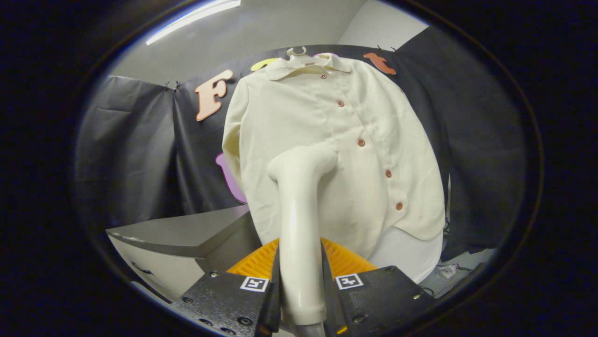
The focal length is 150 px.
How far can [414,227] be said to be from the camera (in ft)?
0.77

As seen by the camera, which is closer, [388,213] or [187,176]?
[388,213]

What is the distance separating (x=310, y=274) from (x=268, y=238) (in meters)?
0.16

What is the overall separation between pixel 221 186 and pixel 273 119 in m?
0.54

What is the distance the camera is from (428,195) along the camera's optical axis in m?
0.24

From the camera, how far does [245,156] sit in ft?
0.87

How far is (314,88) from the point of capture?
0.28m

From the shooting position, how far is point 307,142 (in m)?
0.26

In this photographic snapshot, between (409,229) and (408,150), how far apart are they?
18.9 cm

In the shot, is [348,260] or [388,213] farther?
[388,213]

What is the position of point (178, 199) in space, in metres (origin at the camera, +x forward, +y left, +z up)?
(0.542, 0.591, -0.136)

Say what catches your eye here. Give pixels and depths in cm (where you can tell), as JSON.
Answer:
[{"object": "cream woven button-front shirt", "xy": [373, 154], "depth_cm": 26.1}, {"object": "pale hanger", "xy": [297, 52]}, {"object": "grey angular cabinet", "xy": [182, 234]}]

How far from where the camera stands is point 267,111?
27.5cm

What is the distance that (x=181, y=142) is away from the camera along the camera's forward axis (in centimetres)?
60.6

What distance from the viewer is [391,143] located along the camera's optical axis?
0.876ft

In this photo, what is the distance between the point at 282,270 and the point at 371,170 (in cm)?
23.4

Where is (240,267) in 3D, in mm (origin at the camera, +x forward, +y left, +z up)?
(83, 44, -75)

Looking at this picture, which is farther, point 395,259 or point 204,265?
point 395,259
